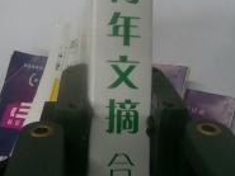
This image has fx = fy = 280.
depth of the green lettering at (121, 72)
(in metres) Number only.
0.083
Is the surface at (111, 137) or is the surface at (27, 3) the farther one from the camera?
surface at (27, 3)
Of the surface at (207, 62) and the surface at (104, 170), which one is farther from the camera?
surface at (207, 62)
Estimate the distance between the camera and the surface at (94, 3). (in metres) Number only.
0.081
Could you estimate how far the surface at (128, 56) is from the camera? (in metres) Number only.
0.083
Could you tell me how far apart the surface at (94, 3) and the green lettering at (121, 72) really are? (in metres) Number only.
0.023
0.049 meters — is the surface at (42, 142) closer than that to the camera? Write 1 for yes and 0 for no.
0
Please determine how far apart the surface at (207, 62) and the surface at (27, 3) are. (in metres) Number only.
0.264
